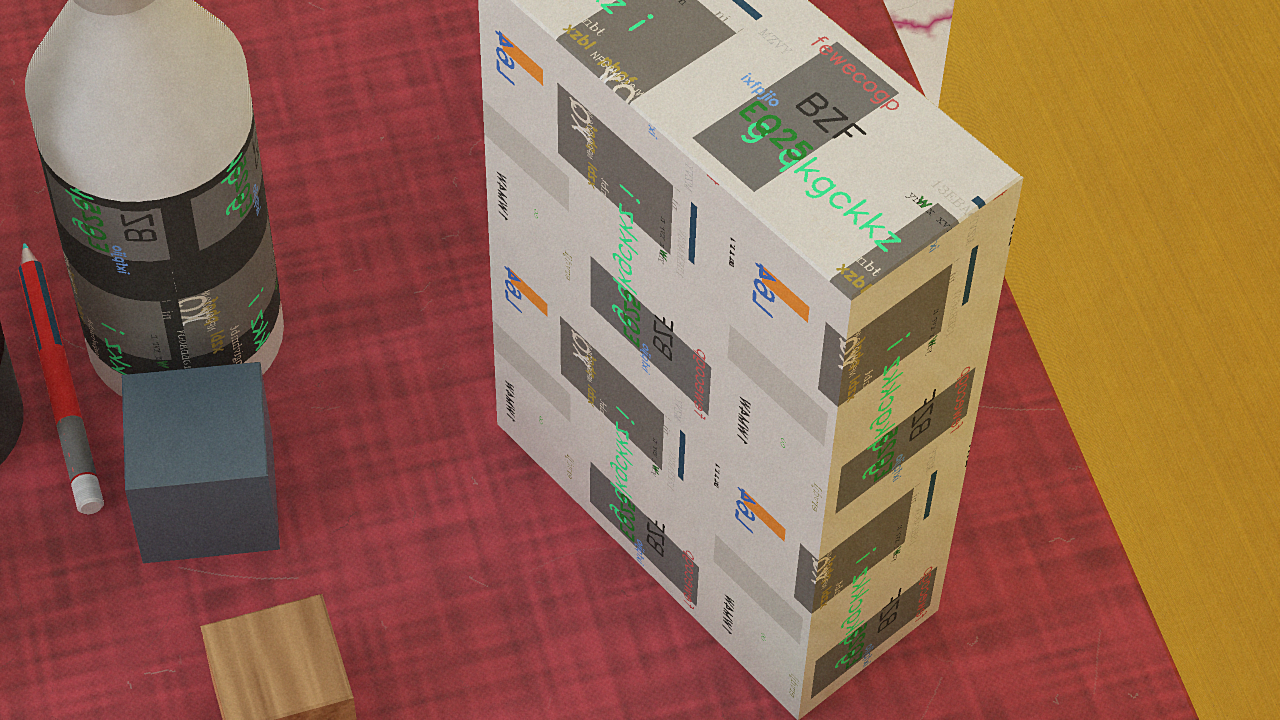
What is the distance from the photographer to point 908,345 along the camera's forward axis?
2.468 ft

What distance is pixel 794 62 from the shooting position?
0.754 m

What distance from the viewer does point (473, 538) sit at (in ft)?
3.032

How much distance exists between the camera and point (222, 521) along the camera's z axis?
2.960 ft

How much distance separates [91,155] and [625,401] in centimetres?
17.6

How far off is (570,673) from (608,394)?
96 millimetres

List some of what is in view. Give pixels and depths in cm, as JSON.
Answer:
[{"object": "pen", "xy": [60, 384], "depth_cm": 94.7}]

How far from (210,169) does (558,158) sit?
0.127m

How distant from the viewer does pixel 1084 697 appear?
0.893m

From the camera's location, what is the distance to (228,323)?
0.924 metres

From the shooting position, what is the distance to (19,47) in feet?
3.433

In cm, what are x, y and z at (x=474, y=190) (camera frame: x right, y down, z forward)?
(-5.9, -6.1, 101.0)

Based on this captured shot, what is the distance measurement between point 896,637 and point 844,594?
6.4 cm

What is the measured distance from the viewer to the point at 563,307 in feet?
2.797

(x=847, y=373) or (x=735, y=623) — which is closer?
(x=847, y=373)

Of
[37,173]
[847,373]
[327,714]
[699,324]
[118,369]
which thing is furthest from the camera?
[37,173]

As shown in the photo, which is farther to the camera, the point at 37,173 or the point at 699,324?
the point at 37,173

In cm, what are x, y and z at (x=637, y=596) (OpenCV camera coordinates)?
(-0.1, 7.6, 91.2)
